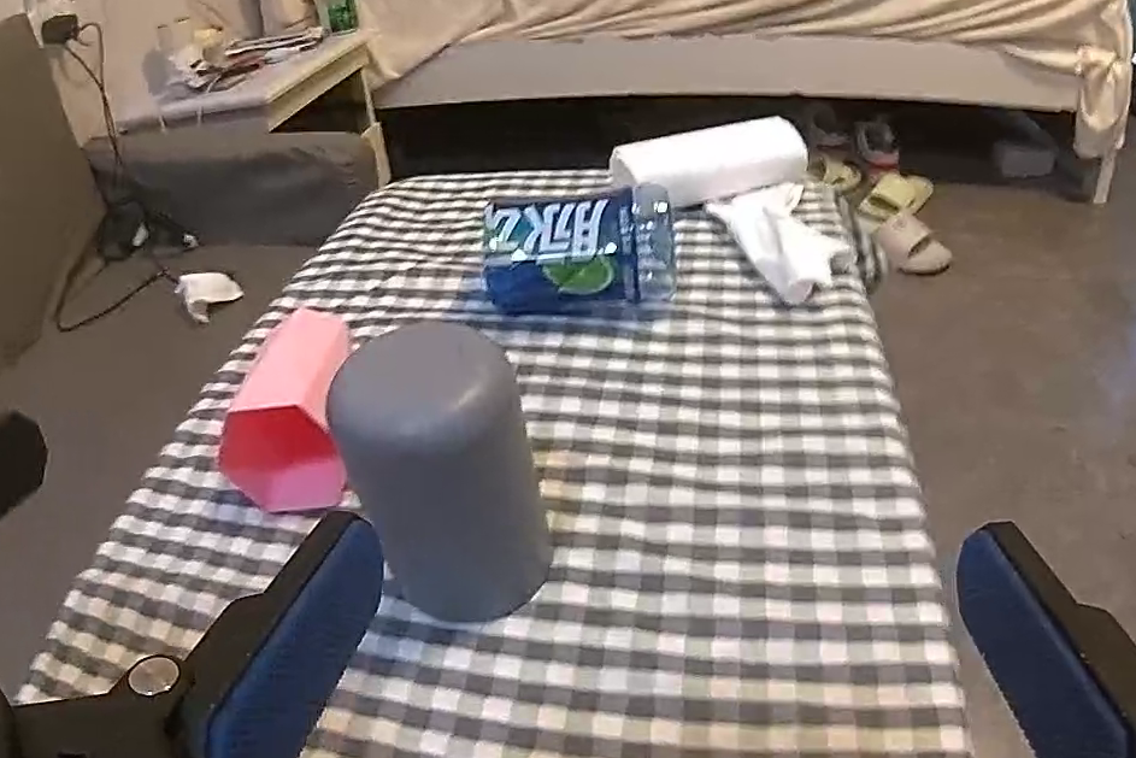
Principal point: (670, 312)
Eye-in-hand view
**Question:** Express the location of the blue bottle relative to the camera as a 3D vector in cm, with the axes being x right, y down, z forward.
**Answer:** (-5.0, -3.5, 41.2)

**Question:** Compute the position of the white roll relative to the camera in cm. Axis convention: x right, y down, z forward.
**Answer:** (4.3, -11.4, 54.0)

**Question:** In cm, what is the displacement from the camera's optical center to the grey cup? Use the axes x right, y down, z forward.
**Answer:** (-8.0, 3.1, 22.8)

